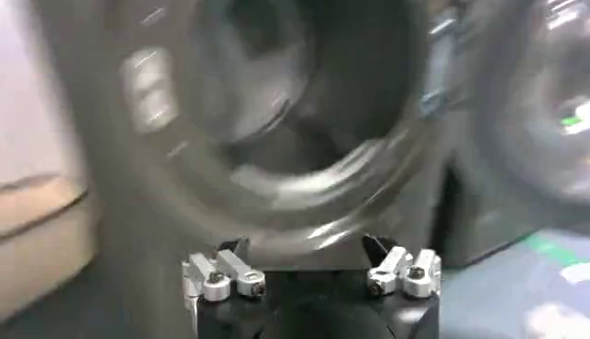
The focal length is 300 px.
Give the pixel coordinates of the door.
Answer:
(544, 101)

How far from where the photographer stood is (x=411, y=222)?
0.641 meters
